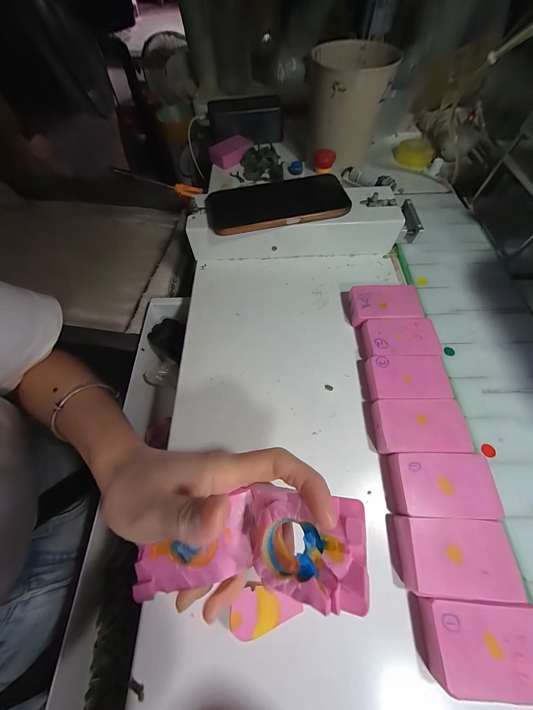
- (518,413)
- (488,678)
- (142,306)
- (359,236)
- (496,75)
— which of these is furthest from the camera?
(496,75)

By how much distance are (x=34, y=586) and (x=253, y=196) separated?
0.478m

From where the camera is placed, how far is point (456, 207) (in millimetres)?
366

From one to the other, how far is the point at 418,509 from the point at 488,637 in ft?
0.236

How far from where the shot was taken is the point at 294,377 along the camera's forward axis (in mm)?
250

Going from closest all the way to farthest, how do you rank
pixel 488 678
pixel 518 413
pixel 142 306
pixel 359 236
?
pixel 488 678
pixel 518 413
pixel 359 236
pixel 142 306

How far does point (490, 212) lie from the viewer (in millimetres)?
399

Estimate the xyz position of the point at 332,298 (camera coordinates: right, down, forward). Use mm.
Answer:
(77, -67, 297)

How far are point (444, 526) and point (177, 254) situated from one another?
1.571 feet

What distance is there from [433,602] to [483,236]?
403 millimetres

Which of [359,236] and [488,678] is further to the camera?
[359,236]

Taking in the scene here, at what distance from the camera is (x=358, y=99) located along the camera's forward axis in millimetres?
334

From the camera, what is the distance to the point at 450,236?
0.330m

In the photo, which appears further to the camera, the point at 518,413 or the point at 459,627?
the point at 518,413

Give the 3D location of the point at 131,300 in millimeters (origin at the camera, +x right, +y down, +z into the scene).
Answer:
(-241, -95, 438)

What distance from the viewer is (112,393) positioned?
240 millimetres

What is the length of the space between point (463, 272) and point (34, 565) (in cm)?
55.6

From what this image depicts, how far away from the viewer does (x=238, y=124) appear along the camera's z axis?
0.442 m

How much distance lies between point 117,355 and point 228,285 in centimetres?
18.5

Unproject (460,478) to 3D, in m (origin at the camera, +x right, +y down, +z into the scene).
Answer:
(0.148, 0.095, 0.186)

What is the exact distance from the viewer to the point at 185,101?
2.083 feet

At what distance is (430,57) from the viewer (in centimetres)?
49.8

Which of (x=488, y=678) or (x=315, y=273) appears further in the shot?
(x=315, y=273)
